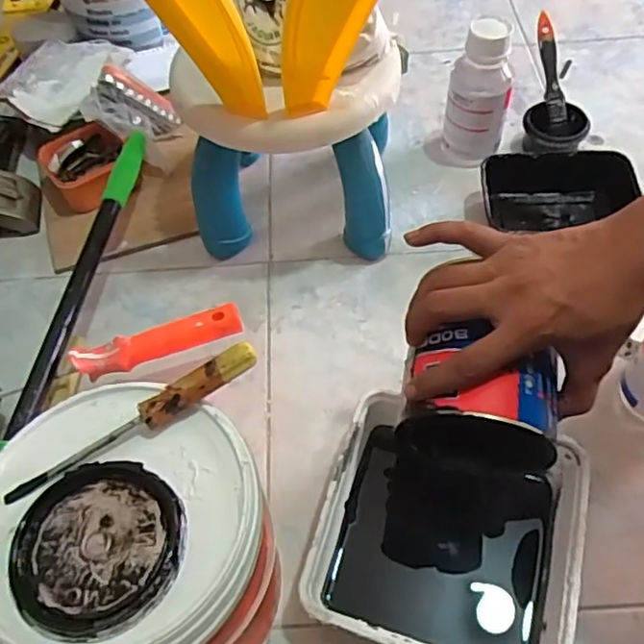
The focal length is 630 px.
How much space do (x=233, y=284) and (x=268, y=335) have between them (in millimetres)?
87

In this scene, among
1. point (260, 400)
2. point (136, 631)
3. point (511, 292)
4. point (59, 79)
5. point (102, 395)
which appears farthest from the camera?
point (59, 79)

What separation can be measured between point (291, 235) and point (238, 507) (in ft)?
1.448

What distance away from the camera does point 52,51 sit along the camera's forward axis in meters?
0.892

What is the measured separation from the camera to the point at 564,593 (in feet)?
1.541

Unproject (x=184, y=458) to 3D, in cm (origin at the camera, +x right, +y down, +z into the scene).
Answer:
(-9.0, 8.9, 41.4)

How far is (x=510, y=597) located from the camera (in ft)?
2.139

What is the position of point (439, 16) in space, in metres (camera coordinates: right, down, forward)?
(0.186, -0.482, 1.002)

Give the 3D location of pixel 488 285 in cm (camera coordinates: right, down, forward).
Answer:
(10.6, -2.3, 40.5)

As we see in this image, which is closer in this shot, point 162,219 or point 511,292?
point 511,292

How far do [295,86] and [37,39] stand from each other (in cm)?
55.5

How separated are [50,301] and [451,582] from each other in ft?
1.781

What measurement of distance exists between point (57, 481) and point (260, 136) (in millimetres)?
342

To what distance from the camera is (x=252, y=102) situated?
1.860 feet

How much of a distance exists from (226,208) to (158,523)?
405 millimetres

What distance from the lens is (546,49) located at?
791 mm

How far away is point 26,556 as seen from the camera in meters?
0.374

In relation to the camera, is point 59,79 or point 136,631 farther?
point 59,79

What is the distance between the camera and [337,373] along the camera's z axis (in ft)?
2.155

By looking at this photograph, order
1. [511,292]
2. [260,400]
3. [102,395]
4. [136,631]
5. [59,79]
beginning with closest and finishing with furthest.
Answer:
[136,631], [511,292], [102,395], [260,400], [59,79]

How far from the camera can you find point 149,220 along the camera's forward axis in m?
0.777

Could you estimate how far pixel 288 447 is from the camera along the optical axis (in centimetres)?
61.2

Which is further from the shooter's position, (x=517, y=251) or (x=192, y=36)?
(x=192, y=36)
